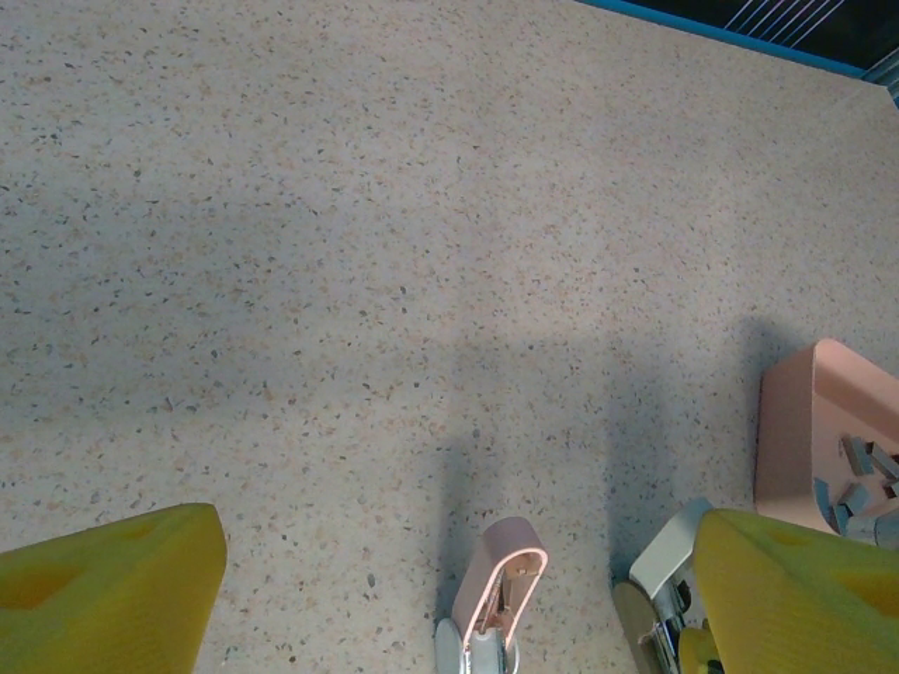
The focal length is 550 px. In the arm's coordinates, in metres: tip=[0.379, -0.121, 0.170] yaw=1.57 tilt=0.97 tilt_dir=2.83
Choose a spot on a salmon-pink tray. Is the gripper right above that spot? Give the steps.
Salmon-pink tray: pixel (801, 407)
Where the gripper would land: (300, 564)
Offset right in the image ≈ 0.279 m
Offset up in the image ≈ 0.093 m
Image right, in the arm's axes = (cos(yaw), sin(yaw)) = (cos(1.57), sin(1.57)) = (0.001, 1.000)
Image up, in the arm's axes = (-sin(yaw), cos(yaw)) = (-1.000, 0.001)
Move = offset right × image right + offset up × image up = 0.279 × (0.001, 1.000) + 0.093 × (-1.000, 0.001) = (-0.093, 0.279) m
Target = tip + move = (0.379, -0.121) + (-0.093, 0.279) = (0.286, 0.158) m
Length of the move = √((-0.093)² + 0.279²) = 0.294 m
Lined up (within 0.02 m)? 0.294 ≥ 0.02, so no
